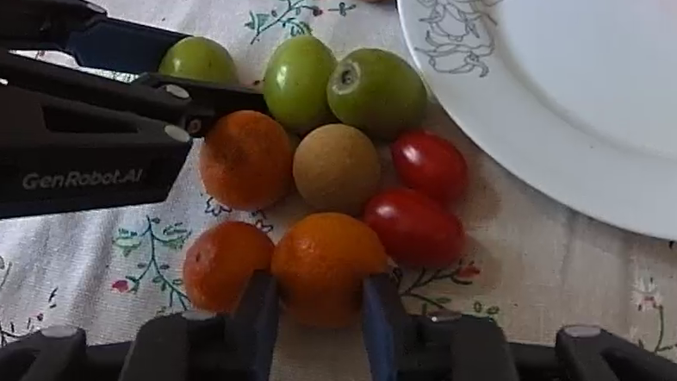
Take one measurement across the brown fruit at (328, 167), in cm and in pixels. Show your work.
Physical size ~ 2.7 cm
Edge pixels: (293, 163), (381, 173)
Size in the image = sqrt((381 - 293)**2 + (173 - 163)**2) = 89 px
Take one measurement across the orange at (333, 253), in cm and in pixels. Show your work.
Physical size ~ 2.8 cm
Edge pixels: (295, 318), (354, 219)
Size in the image = sqrt((354 - 295)**2 + (318 - 219)**2) = 115 px
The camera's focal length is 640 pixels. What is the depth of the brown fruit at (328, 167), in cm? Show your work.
Depth = focal length * physical size / size in the image = 640 * 2.7 / 89 = 19.4 cm
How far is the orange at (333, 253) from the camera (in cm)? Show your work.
Depth = focal length * physical size / size in the image = 640 * 2.8 / 115 = 15.6 cm
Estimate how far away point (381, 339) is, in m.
0.109
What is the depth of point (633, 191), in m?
0.177
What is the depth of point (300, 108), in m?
0.211
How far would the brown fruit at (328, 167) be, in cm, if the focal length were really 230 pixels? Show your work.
Depth = focal length * physical size / size in the image = 230 * 2.7 / 89 = 7.0 cm
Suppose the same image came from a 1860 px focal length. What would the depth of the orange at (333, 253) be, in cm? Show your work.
Depth = focal length * physical size / size in the image = 1860 * 2.8 / 115 = 45.3 cm
